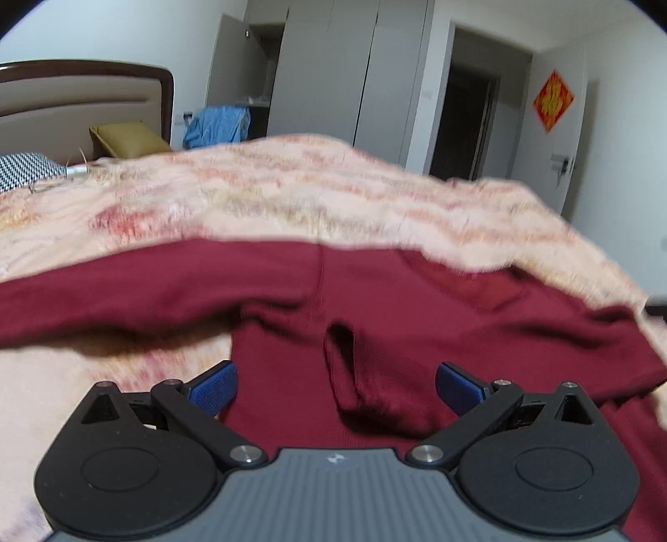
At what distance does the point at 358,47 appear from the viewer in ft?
6.93

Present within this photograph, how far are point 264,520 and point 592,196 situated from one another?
104.17 inches

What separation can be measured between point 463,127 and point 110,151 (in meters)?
4.09

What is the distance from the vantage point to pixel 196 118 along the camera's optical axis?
2.07m

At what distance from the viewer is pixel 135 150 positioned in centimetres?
113.5

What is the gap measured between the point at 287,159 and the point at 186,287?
1048mm

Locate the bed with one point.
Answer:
[292,188]

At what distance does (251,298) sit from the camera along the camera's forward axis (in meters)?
0.22

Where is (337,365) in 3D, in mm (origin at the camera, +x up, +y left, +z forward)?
(-46, 1, 183)

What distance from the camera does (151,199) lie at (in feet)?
1.46

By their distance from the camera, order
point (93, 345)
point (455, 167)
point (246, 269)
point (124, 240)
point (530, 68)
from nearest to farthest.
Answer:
point (93, 345) < point (246, 269) < point (124, 240) < point (530, 68) < point (455, 167)

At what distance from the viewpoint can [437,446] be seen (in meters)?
0.06

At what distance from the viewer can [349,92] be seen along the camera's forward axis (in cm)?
231.8

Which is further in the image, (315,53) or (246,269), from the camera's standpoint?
(315,53)

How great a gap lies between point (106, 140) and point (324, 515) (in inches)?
65.47

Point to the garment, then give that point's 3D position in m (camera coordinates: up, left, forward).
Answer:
[374,300], at (-0.011, -0.031, 0.266)

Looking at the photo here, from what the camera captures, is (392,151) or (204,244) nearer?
(204,244)

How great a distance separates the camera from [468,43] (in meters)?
2.45

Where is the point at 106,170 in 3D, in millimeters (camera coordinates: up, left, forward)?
(306, 602, 590)
